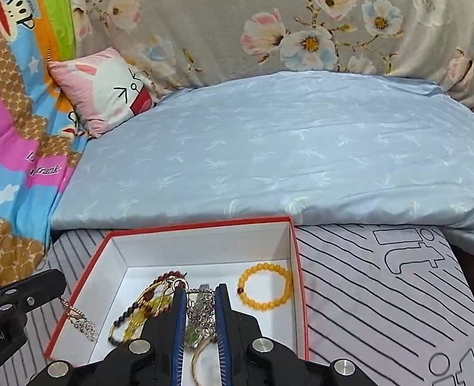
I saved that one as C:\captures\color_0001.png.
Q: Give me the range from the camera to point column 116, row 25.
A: about 0.870 m
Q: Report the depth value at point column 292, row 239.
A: about 0.261 m
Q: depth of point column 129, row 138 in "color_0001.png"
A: about 0.718 m
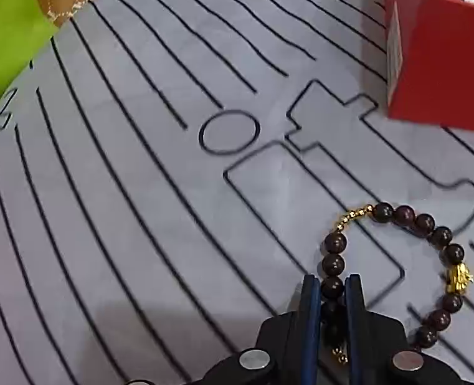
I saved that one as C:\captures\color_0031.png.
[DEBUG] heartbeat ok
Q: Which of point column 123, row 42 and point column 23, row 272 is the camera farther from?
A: point column 123, row 42
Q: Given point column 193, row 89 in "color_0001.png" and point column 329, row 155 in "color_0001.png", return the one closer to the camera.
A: point column 329, row 155 in "color_0001.png"
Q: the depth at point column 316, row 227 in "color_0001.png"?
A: about 0.351 m
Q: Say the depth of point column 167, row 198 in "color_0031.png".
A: about 0.150 m
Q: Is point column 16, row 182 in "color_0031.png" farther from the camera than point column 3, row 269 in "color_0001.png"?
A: nope
